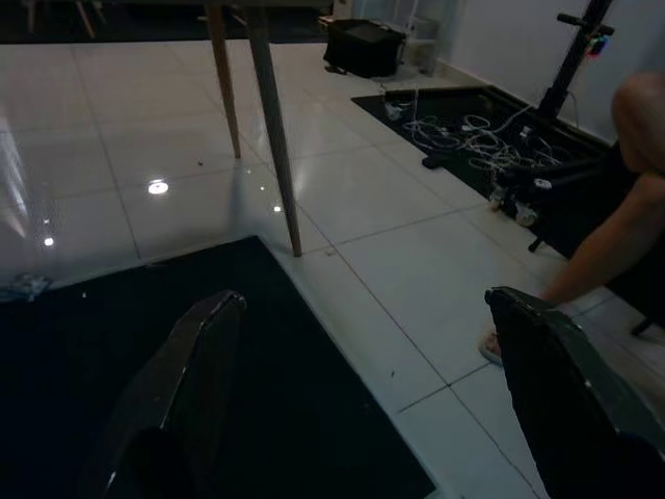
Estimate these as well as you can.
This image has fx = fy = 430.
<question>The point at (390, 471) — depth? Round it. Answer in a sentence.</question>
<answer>The camera is separated from the point at (390, 471) by 0.84 m.</answer>
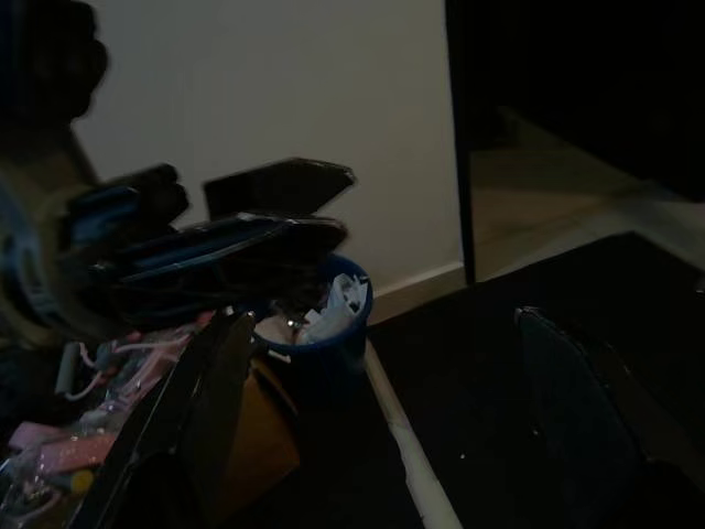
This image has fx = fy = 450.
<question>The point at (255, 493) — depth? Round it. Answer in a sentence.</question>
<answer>The camera is separated from the point at (255, 493) by 0.90 m.</answer>
